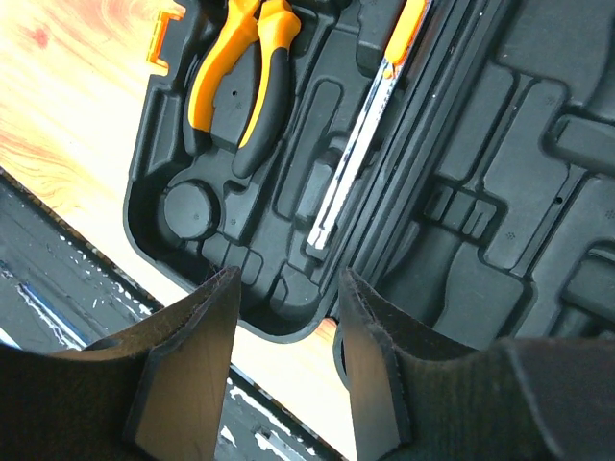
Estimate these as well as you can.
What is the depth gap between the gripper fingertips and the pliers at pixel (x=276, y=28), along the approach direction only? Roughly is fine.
About 12 centimeters.

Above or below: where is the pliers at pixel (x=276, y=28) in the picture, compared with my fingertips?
Above.

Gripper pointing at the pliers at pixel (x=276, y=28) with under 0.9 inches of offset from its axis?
no

